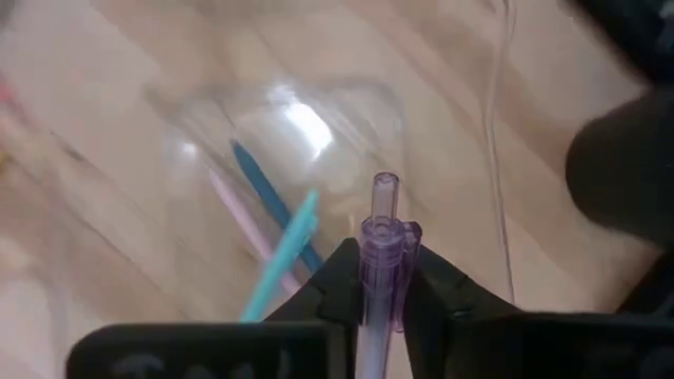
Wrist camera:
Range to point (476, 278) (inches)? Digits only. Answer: 8.7
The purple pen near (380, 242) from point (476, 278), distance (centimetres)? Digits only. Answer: 16.1
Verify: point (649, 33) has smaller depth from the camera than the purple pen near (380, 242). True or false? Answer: false
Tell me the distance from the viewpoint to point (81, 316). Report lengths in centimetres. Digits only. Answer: 19.6
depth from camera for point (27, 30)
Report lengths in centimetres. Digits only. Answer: 19.7
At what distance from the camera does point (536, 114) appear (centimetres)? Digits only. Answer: 22.8
